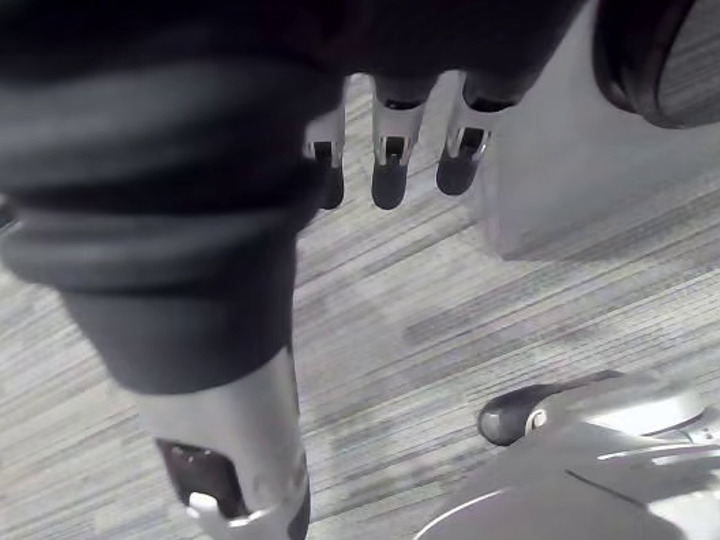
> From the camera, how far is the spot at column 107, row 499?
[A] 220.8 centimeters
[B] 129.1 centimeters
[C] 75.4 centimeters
C
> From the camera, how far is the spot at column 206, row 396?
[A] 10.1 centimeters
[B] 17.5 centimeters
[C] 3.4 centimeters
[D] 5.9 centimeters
D
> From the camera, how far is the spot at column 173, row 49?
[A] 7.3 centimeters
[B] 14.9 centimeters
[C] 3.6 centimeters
C
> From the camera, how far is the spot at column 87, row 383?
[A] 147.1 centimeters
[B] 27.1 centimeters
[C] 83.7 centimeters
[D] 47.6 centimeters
C
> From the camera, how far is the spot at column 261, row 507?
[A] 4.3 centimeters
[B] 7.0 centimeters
B
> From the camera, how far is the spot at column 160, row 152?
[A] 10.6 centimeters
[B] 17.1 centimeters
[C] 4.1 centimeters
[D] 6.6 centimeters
C
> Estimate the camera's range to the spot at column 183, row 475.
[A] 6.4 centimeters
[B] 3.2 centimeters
A
